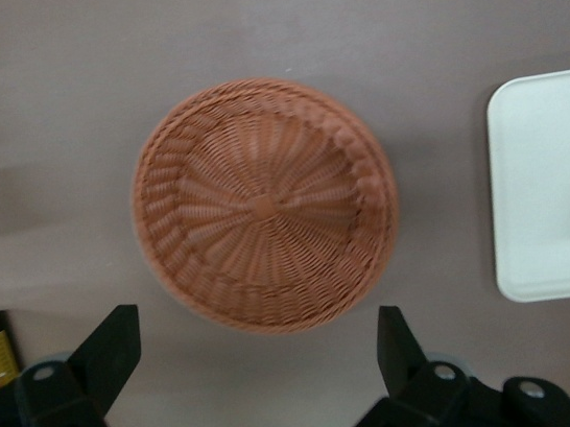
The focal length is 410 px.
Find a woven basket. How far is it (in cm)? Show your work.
Location: (266, 203)
Endpoints: (135, 183), (396, 227)
Size in pixels = sqrt((396 - 135)^2 + (227 - 183)^2) = 265 px
Actual size: about 28.6 cm
Depth = focal length * actual size / size in pixels = 410 * 28.6 / 265 = 44.2 cm
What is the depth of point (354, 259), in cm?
47.4
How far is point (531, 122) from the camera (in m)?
0.45
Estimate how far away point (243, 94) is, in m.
0.41
